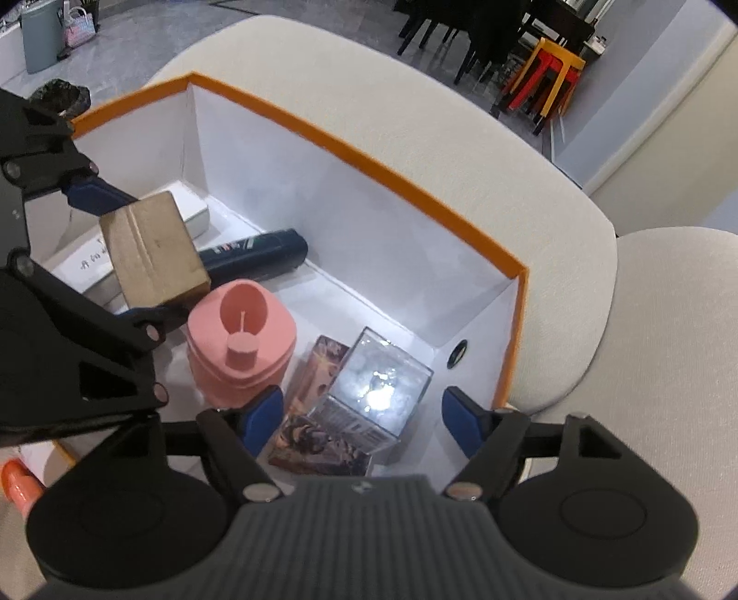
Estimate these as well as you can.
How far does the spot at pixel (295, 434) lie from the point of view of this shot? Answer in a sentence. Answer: The distance between the lens and the spot at pixel (295, 434) is 17.8cm.
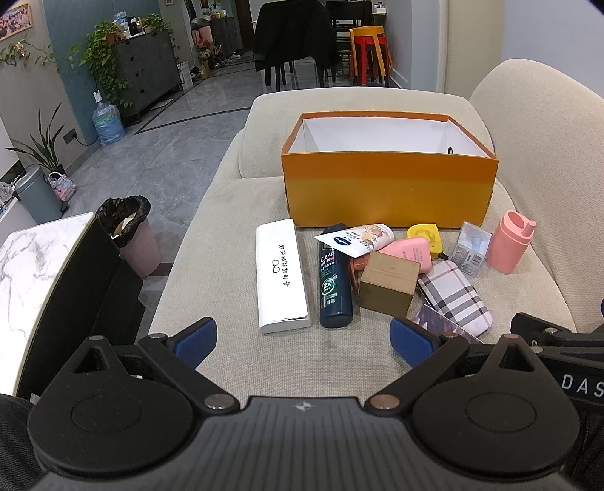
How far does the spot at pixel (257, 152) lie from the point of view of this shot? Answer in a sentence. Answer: The distance between the lens and the spot at pixel (257, 152) is 56.6cm.
